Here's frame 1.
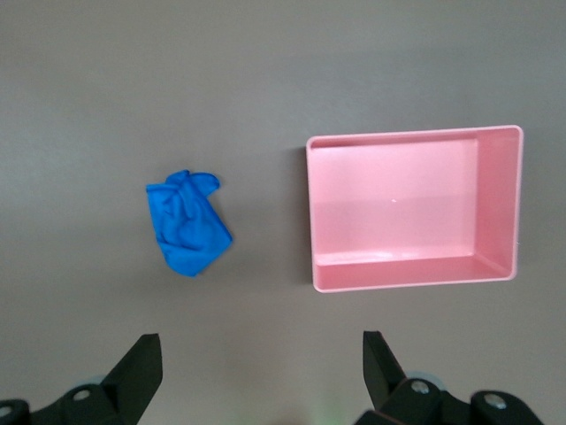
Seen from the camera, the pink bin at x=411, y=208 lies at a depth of 0.616 metres.
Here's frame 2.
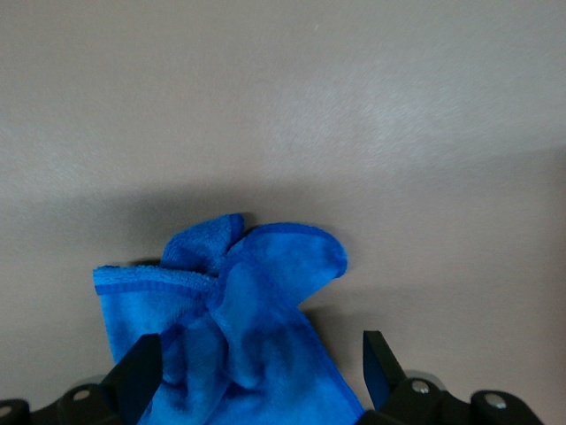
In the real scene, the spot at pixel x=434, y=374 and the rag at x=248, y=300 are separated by 0.112 metres, point to point.
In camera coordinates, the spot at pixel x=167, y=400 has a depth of 0.154 metres.
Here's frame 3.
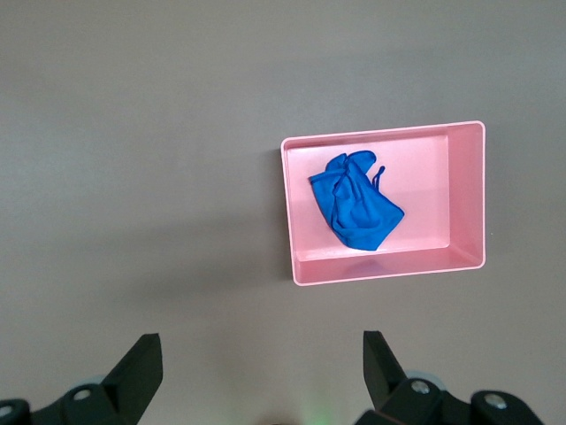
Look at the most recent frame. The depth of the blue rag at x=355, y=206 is 0.619 metres.
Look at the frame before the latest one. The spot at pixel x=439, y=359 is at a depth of 0.184 metres.
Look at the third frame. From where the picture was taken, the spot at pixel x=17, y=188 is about 0.636 metres away.
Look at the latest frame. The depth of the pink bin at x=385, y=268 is 0.603 metres.
